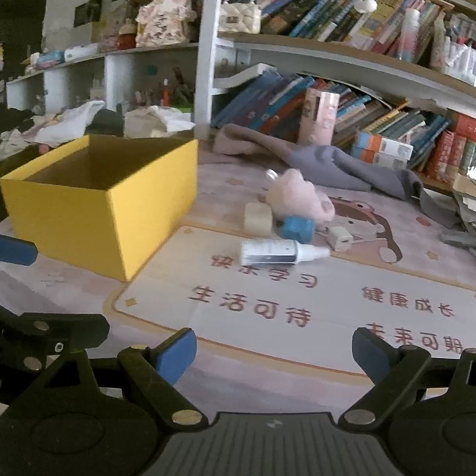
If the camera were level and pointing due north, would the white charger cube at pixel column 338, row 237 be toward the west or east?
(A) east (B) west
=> A
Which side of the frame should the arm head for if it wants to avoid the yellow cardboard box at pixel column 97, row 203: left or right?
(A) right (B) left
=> A
